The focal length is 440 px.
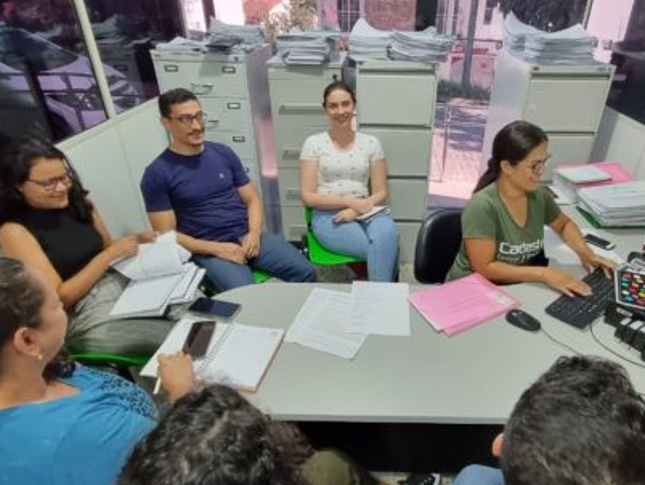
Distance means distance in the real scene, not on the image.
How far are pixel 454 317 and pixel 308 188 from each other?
1.37m

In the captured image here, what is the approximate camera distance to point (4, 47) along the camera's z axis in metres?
1.96

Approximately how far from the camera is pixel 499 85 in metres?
2.87

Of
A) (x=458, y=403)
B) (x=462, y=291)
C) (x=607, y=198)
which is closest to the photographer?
(x=458, y=403)

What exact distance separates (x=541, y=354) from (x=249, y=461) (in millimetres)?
953

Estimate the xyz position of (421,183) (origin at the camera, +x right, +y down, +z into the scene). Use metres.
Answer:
(0.64, -0.37, 2.75)

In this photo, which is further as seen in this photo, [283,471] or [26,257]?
[26,257]

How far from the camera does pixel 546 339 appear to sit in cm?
127

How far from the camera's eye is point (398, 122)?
260 centimetres

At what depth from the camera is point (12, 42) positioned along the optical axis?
199 cm

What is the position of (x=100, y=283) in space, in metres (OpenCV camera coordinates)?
(-0.89, 0.17, 1.94)

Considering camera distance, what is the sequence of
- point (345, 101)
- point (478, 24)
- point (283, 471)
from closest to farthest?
point (283, 471), point (345, 101), point (478, 24)

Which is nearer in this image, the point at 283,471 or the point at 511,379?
the point at 283,471

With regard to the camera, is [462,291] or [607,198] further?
[607,198]

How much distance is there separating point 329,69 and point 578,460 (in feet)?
8.06

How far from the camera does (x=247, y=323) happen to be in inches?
56.7

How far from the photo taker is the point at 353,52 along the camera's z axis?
2659 mm

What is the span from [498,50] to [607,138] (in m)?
0.95

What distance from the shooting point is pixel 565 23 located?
9.45 feet

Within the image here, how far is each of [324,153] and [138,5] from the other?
56.5 inches

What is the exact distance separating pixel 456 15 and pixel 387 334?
2493 millimetres

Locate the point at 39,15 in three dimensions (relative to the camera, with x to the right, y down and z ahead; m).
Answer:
(-1.20, -0.97, 2.12)

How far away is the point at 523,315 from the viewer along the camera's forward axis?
133cm
